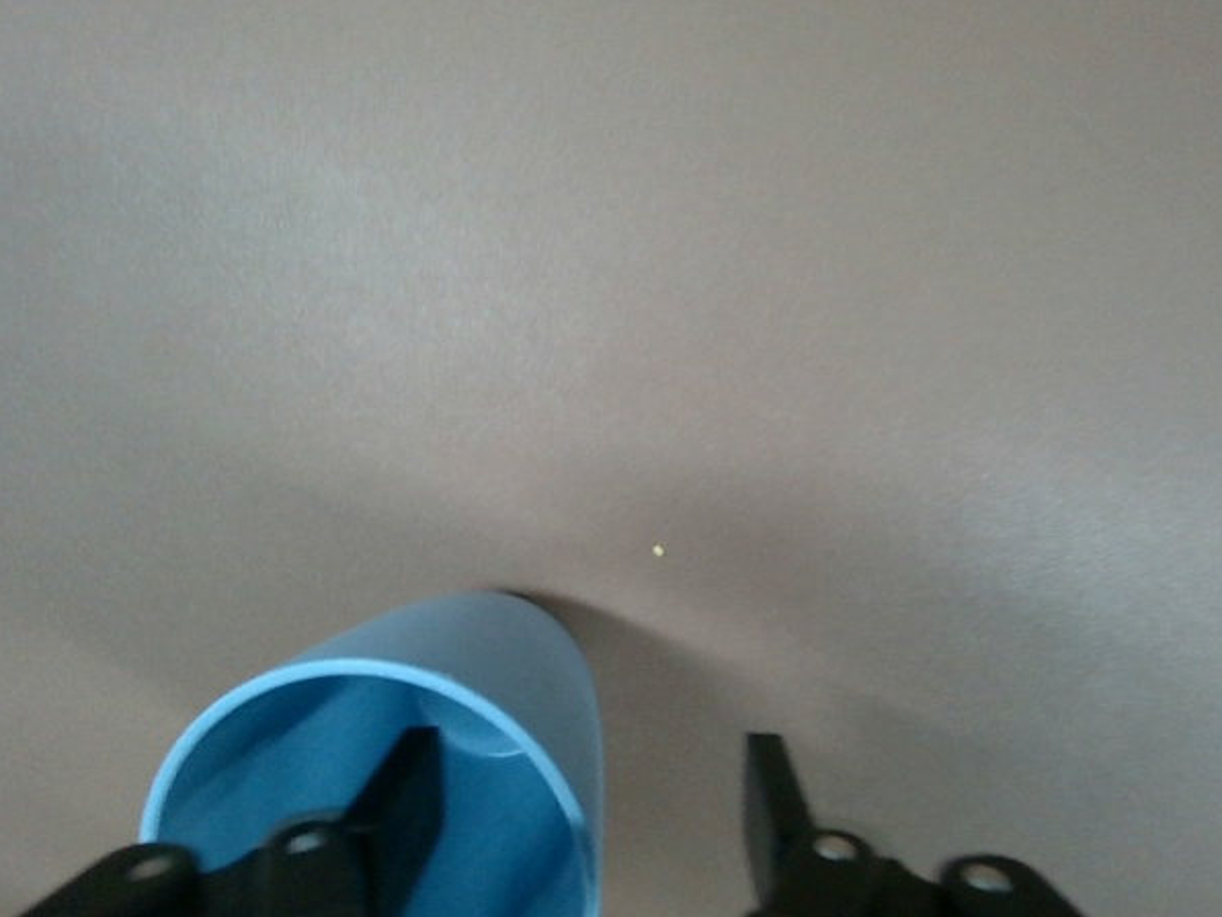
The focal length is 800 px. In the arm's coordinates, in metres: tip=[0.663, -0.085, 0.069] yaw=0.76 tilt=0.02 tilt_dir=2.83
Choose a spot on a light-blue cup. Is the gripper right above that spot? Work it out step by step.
Light-blue cup: pixel (515, 671)
Spot straight below the gripper: (592, 799)
Offset right in the image ≈ -0.013 m
Offset up in the image ≈ 0.032 m
Image right, in the arm's axes = (cos(yaw), sin(yaw)) = (cos(0.76), sin(0.76)) = (0.725, 0.689)
Image up, in the arm's axes = (-sin(yaw), cos(yaw)) = (-0.689, 0.725)
Move = offset right × image right + offset up × image up = -0.013 × (0.725, 0.689) + 0.032 × (-0.689, 0.725) = (-0.031, 0.014) m
New position = tip + move = (0.663, -0.085) + (-0.031, 0.014) = (0.632, -0.071) m
Length of the move = √((-0.031)² + 0.014²) = 0.034 m
Lined up (within 0.02 m)? 0.034 ≥ 0.02, so no
